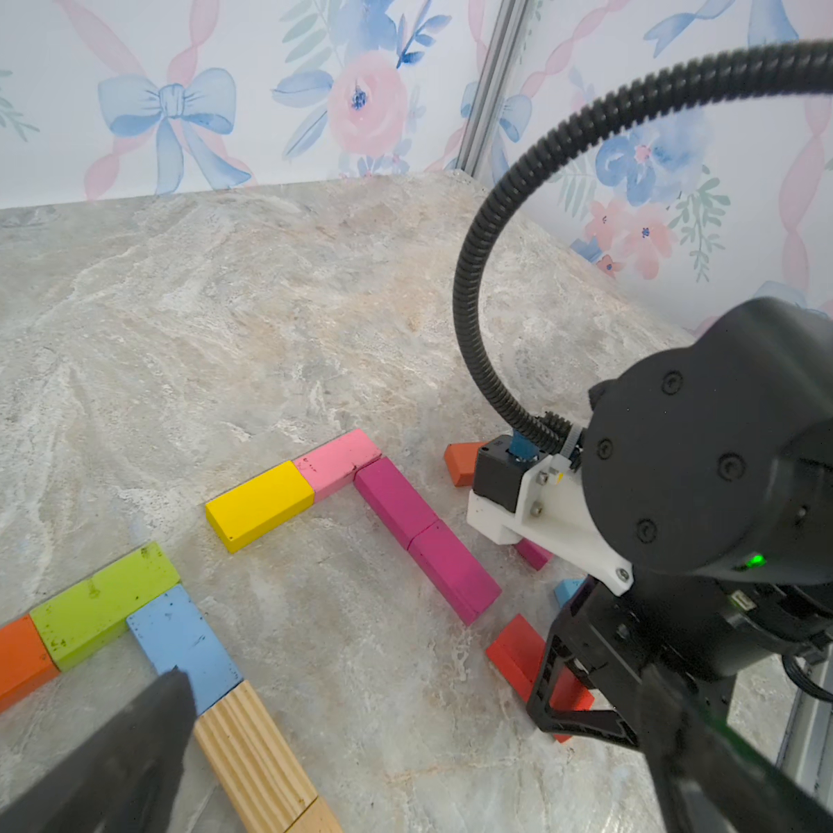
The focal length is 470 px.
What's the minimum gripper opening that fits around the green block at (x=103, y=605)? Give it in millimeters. 30 millimeters
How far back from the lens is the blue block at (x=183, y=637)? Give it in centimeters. 22.8 centimeters
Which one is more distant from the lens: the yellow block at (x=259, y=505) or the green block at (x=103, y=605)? the yellow block
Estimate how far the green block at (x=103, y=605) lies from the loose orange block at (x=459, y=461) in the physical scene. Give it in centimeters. 22.8 centimeters
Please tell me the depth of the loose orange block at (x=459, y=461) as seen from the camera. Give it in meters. 0.349 meters
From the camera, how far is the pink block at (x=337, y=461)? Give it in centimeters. 31.9 centimeters
